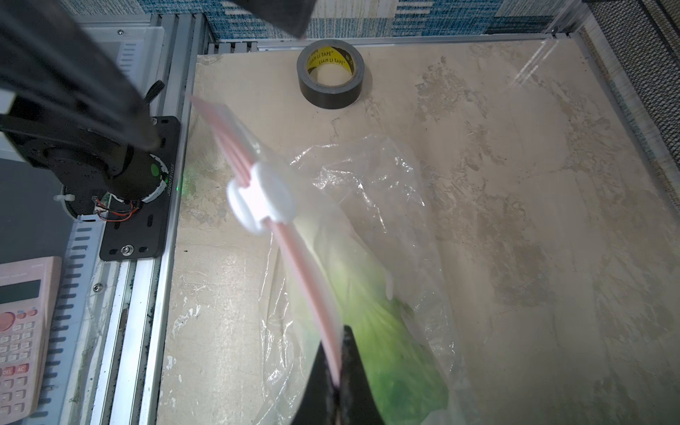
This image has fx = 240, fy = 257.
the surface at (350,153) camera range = 36.3 centimetres.
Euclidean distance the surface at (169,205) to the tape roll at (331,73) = 31.8 centimetres.
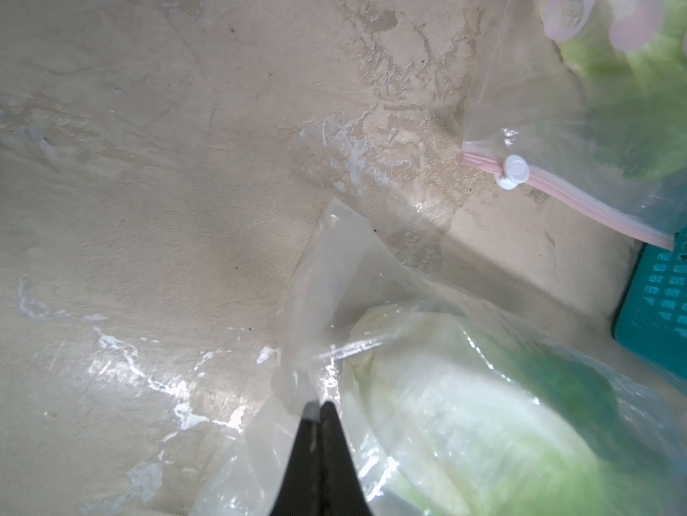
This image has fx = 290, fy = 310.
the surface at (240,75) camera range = 13.3 centimetres.
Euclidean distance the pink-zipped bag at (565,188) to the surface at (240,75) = 19.0 centimetres.
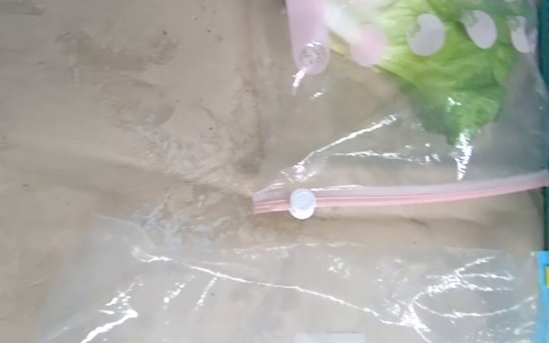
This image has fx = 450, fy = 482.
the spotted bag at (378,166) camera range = 30.5 centimetres.
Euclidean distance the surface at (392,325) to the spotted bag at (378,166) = 10.6 centimetres.
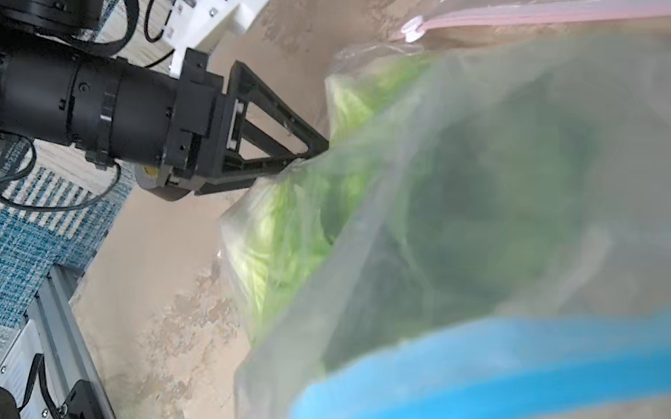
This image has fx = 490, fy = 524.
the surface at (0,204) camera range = 56.6 centimetres.
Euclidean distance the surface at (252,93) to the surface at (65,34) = 10.7 centimetres.
